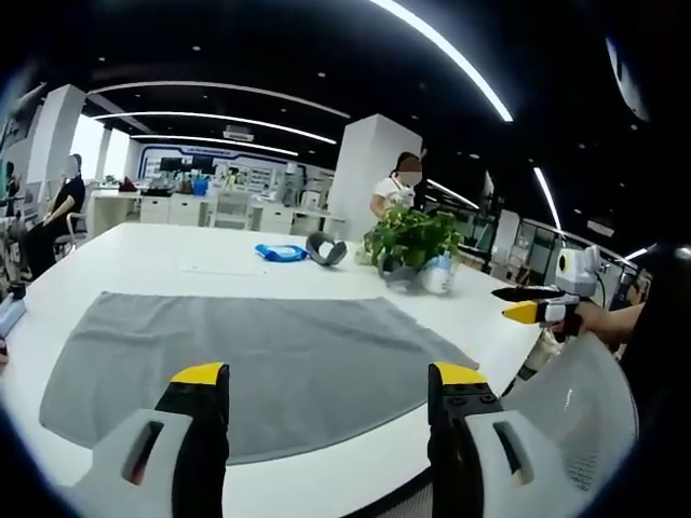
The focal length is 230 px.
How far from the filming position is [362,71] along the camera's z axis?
2.219 metres

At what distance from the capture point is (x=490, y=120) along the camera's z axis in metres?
2.176

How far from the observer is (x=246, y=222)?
271.5cm

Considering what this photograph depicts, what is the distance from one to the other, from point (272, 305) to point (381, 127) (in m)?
3.722

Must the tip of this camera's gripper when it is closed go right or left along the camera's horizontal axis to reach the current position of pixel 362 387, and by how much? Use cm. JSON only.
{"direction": "right", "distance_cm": 3.7}

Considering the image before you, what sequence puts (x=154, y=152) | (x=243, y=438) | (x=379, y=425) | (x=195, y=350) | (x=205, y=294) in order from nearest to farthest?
(x=243, y=438)
(x=379, y=425)
(x=195, y=350)
(x=205, y=294)
(x=154, y=152)

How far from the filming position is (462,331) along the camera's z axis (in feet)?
1.668

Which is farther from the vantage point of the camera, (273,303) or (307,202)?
(307,202)

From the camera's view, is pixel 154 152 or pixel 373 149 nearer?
pixel 373 149

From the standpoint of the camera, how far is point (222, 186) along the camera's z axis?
2.972 metres

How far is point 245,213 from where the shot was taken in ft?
8.924

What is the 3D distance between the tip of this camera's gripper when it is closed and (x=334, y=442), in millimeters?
154

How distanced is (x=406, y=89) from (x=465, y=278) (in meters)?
2.738

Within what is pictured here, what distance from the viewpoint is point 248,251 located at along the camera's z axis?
78.5 centimetres

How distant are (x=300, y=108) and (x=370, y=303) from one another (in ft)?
14.849

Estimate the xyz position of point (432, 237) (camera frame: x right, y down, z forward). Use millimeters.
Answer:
(340, -87, 762)

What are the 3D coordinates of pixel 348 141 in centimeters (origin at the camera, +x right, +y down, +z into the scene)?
(21.0, -227.5, 388.6)

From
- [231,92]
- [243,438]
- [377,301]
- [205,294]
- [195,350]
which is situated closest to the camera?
[243,438]

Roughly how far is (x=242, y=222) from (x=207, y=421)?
2.927m

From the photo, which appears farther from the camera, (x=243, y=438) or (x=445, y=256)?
(x=445, y=256)

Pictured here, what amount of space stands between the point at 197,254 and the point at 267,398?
22.61 inches

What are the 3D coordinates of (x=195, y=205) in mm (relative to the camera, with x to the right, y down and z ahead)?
(-1685, -678, 2293)

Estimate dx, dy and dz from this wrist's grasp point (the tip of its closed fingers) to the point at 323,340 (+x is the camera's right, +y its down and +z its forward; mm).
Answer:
(-21, 85, 256)

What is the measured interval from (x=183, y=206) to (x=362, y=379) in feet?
9.150

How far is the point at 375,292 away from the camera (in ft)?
2.204

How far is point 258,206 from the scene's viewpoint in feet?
9.216

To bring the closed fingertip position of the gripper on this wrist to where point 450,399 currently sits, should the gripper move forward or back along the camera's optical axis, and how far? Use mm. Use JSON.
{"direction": "back", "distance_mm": 54}
